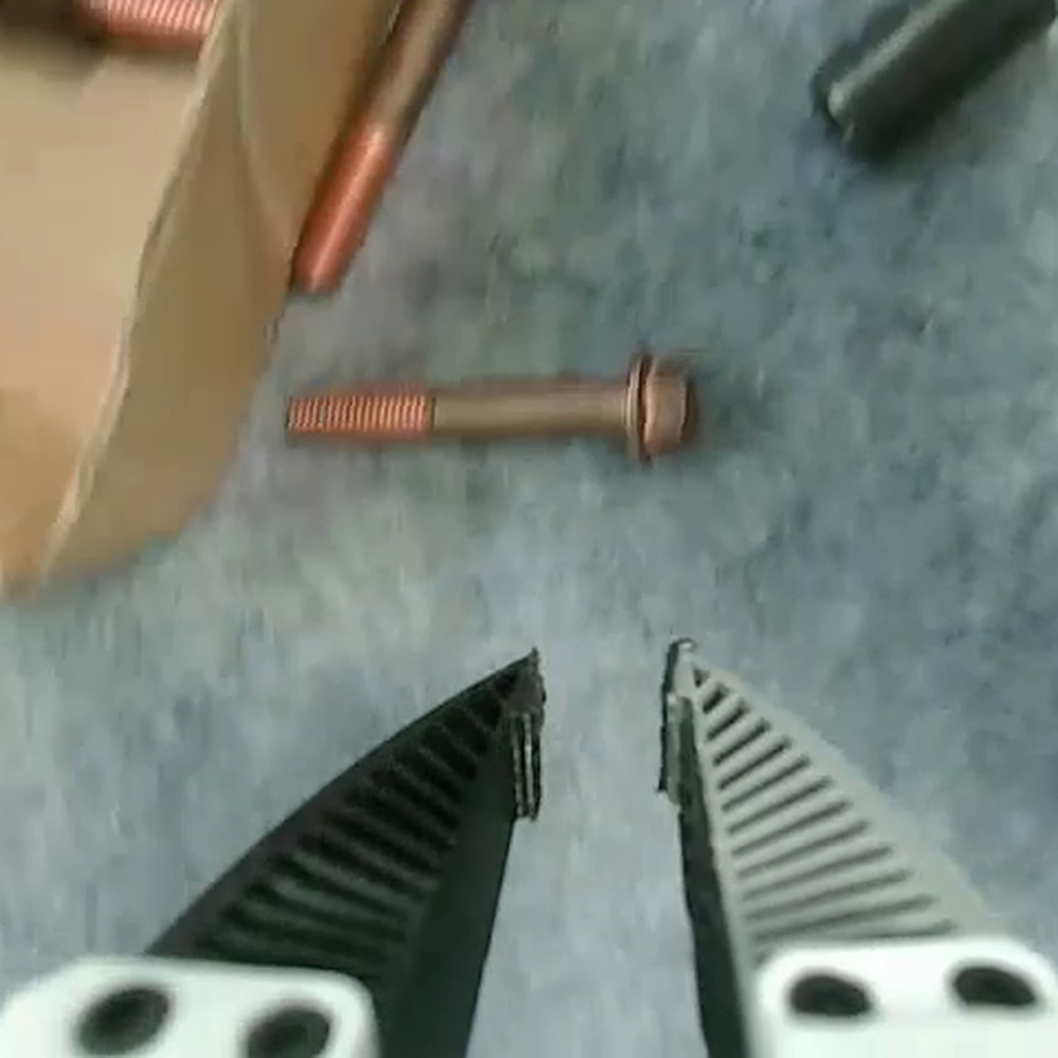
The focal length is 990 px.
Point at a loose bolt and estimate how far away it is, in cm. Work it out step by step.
Pixel: (492, 411)
Edges: (289, 407), (693, 407)
Size in pixels = 693 − 289 = 404 px
Physical size ≈ 7.9 cm
Distance from the camera = focal length × physical size / size in pixels = 990 × 7.9 / 404 = 19.4 cm
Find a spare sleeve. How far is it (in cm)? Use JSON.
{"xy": [933, 62], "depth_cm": 15.3}
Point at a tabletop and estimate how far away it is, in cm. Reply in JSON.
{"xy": [1043, 552], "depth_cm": 17.6}
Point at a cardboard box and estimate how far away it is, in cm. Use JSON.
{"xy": [139, 287], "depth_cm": 14.4}
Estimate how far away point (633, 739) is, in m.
0.198
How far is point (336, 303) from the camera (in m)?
0.192
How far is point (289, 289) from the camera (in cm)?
19.1
